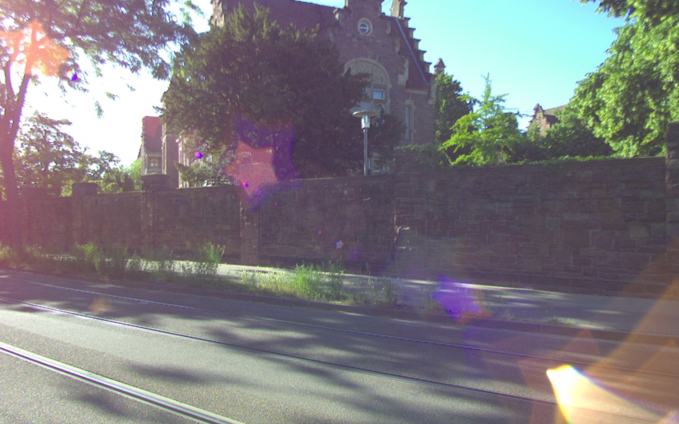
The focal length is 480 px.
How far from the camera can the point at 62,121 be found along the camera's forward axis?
42.2 m

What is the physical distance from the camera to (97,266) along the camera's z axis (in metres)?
11.2

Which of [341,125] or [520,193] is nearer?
[520,193]

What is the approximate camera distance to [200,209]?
14.5 metres

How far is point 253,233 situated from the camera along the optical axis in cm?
1312

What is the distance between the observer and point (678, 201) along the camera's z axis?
8181mm

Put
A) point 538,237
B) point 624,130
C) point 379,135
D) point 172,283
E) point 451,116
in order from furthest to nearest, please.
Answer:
point 451,116 → point 379,135 → point 624,130 → point 172,283 → point 538,237

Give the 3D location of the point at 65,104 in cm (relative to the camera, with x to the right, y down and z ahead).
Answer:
(-1148, -439, 1918)

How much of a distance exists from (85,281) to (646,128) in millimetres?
16192

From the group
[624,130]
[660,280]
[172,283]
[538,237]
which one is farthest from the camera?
[624,130]

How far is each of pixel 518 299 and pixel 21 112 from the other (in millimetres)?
14629

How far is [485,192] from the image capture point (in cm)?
988

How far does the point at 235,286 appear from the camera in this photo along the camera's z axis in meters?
9.42

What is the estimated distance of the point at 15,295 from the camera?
9443mm

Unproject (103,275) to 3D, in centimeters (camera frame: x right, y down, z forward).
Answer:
(-576, 152, 1127)

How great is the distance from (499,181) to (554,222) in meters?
1.21

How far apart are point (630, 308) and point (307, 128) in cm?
1466

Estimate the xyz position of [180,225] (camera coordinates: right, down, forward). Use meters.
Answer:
(-5.09, 0.41, 15.00)

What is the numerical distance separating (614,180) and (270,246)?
7873mm

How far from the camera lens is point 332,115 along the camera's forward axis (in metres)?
17.8

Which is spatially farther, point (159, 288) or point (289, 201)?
point (289, 201)

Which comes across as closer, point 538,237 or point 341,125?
point 538,237

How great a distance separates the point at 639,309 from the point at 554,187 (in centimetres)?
253
